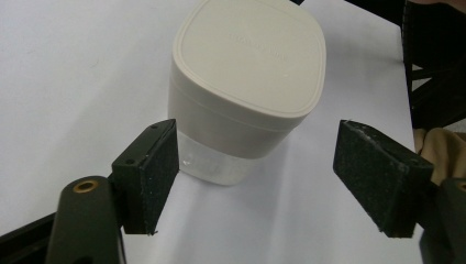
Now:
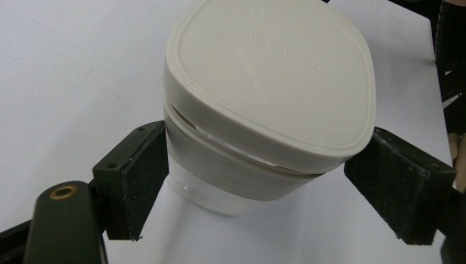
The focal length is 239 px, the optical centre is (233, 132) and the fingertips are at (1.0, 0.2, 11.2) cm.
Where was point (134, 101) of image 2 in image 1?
[137, 90]
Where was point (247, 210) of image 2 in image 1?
[238, 179]
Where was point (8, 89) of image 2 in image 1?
[23, 77]
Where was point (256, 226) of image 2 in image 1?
[244, 195]
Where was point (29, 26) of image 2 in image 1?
[40, 23]
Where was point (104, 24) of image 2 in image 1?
[108, 23]
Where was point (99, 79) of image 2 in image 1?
[105, 70]
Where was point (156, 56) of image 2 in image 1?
[155, 52]
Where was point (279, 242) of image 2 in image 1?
[264, 209]
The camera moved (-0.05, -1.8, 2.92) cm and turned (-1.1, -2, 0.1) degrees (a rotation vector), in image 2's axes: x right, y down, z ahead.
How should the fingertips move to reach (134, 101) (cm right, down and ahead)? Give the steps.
In image 1: (137, 90)
Lens distortion: small
With the camera's turn undone = (137, 90) rotated by (1.1, 2, -0.1) degrees = (146, 86)
Shift in y = 86 - 101 = -15 px
Pixels from centre = 86 - 132 = -46 px
Depth = (focal length × move down - pixels from centre × move ahead) / shift = (239 × (-1.8) - (-46) × 2.92) / (-15) = (-430.2 - (-134.32)) / (-15) = -295.88 / (-15) = 19.7 cm
Right of the camera = (x - centre x) × depth / focal length = (134 - 233) × 19.7 / 239 = -8.2 cm
Down from the camera = (y - centre y) × depth / focal length = (101 - 132) × 19.7 / 239 = -2.6 cm
From the fingertips = (right, down, depth) - fingertips = (-8.2, -2.6, 19.7) - (1.0, 0.2, 11.2) = (-9.2, -2.8, 8.5) cm
Is that point where the fingertips would close? no
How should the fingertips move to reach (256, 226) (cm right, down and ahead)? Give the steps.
In image 1: (244, 195)
Lens distortion: small
With the camera's turn undone = (244, 195) rotated by (1.1, 2, -0.1) degrees = (252, 190)
Shift in y = 190 - 226 = -36 px
Pixels from centre = 190 - 132 = 58 px
Depth = (focal length × move down - pixels from centre × move ahead) / shift = (239 × (-1.8) - 58 × 2.92) / (-36) = (-430.2 - 169.36) / (-36) = -599.56 / (-36) = 16.7 cm
Right of the camera = (x - centre x) × depth / focal length = (256 - 233) × 16.7 / 239 = 1.6 cm
Down from the camera = (y - centre y) × depth / focal length = (226 - 132) × 16.7 / 239 = 6.6 cm
From the fingertips = (right, down, depth) - fingertips = (1.6, 6.6, 16.7) - (1.0, 0.2, 11.2) = (0.6, 6.4, 5.5) cm
Is that point where the fingertips would close? no
